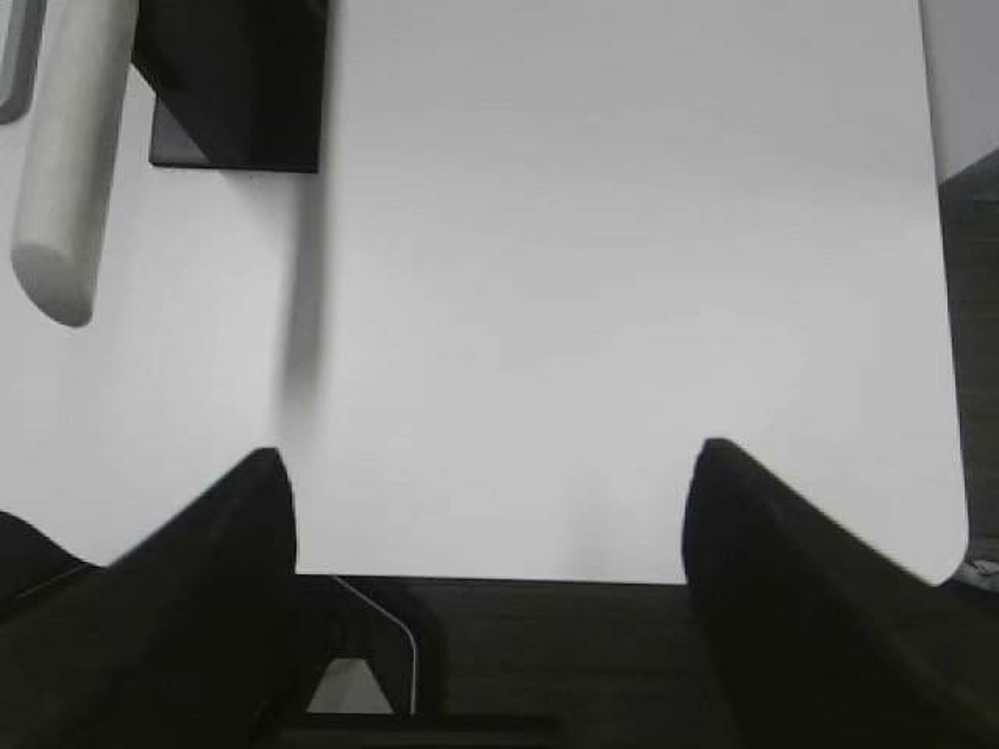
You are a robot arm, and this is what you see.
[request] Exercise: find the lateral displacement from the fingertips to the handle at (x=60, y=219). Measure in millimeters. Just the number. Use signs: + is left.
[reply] +117
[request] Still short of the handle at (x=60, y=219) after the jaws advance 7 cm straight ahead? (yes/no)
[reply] Yes
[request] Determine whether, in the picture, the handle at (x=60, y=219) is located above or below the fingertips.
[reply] Above
